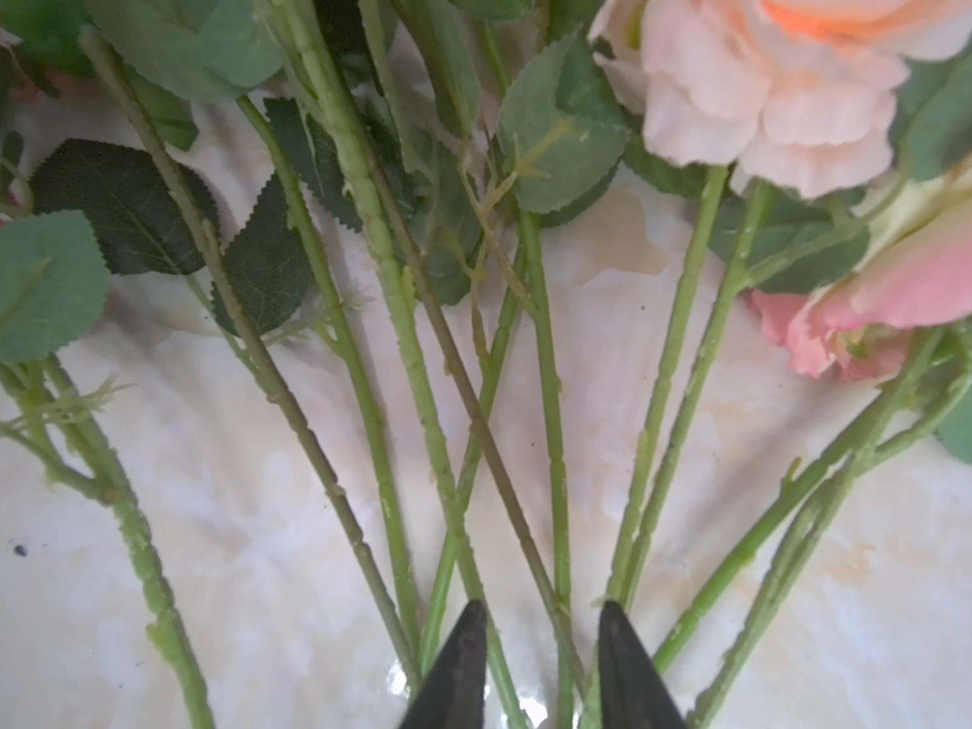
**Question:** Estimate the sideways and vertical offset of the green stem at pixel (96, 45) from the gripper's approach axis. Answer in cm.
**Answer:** 12.7 left, 11.2 up

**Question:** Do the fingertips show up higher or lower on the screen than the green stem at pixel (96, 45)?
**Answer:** lower

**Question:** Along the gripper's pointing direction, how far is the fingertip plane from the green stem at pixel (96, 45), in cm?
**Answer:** 9.4

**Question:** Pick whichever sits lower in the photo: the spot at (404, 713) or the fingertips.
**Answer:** the spot at (404, 713)

